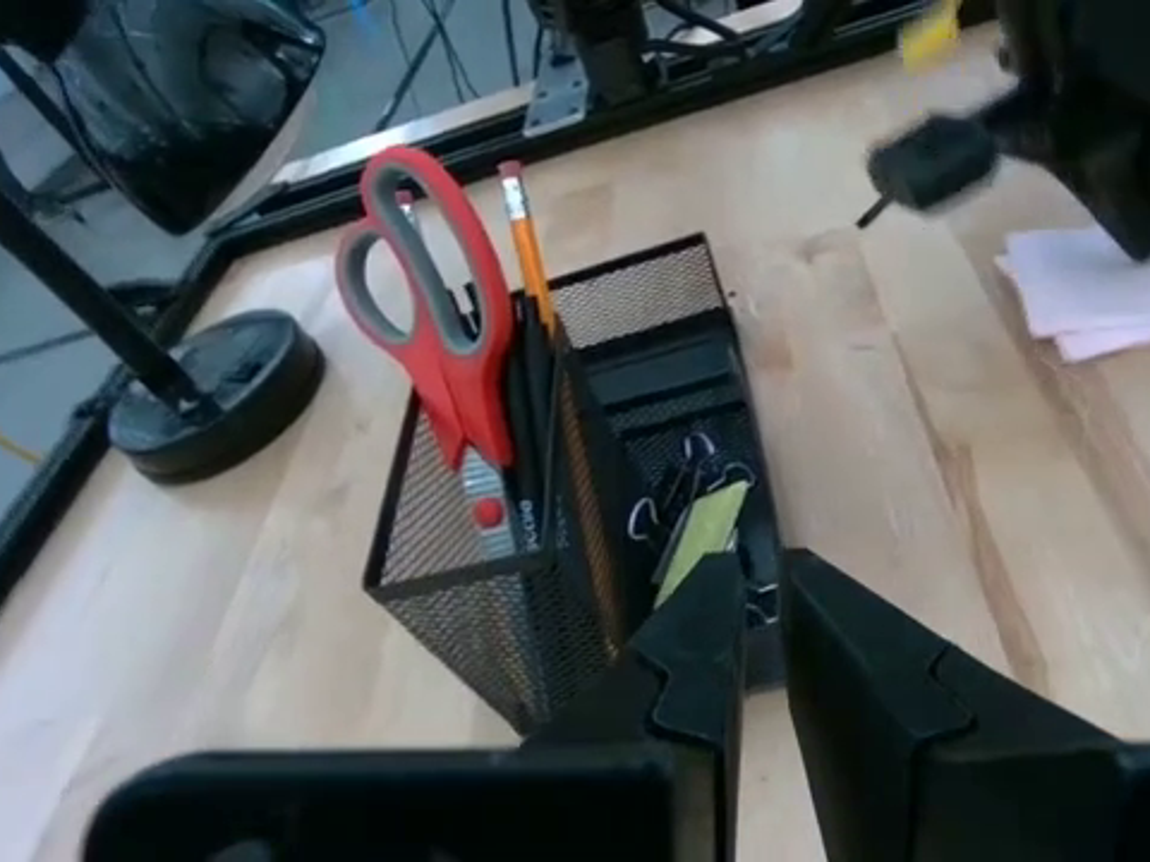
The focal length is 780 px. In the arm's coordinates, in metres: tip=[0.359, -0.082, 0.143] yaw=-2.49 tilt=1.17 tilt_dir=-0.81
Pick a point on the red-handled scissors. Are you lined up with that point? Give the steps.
Red-handled scissors: at (451, 360)
Going straight down, the gripper lands: below the image
Gap right in the image ≈ -0.090 m
Gap up in the image ≈ 0.119 m
Image right, in the arm's axes = (cos(yaw), sin(yaw)) = (cos(-2.49), sin(-2.49)) = (-0.795, -0.606)
Image up, in the arm's axes = (-sin(yaw), cos(yaw)) = (0.606, -0.795)
Move = gap right × image right + gap up × image up = -0.090 × (-0.795, -0.606) + 0.119 × (0.606, -0.795) = (0.144, -0.040) m
Target = tip + move = (0.359, -0.082) + (0.144, -0.040) = (0.503, -0.122) m
Distance to move = √(0.144² + (-0.040)²) = 0.149 m
Lined up (within 0.02 m)? 0.149 ≥ 0.02, so no
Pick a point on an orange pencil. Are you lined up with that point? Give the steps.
Orange pencil: at (516, 192)
Going straight down, the gripper lands: below the image
Gap right in the image ≈ -0.069 m
Gap up in the image ≈ 0.173 m
Image right, in the arm's axes = (cos(yaw), sin(yaw)) = (cos(-2.49), sin(-2.49)) = (-0.795, -0.606)
Image up, in the arm's axes = (-sin(yaw), cos(yaw)) = (0.606, -0.795)
Move = gap right × image right + gap up × image up = -0.069 × (-0.795, -0.606) + 0.173 × (0.606, -0.795) = (0.160, -0.096) m
Target = tip + move = (0.359, -0.082) + (0.160, -0.096) = (0.519, -0.178) m
Distance to move = √(0.160² + (-0.096)²) = 0.187 m
Lined up (within 0.02 m)? 0.187 ≥ 0.02, so no
